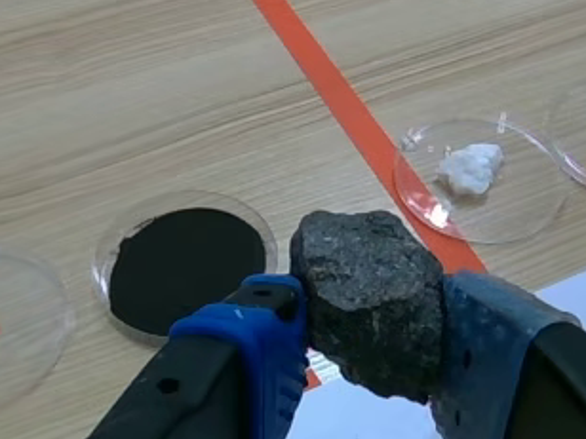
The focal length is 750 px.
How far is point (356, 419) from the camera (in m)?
0.318
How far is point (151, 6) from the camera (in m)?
0.481
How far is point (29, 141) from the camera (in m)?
0.410
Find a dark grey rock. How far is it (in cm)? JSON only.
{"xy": [371, 284], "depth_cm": 13.2}
